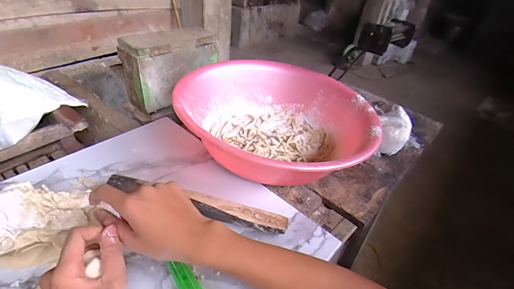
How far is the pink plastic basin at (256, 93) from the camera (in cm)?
61.1
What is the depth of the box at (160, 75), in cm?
106.3
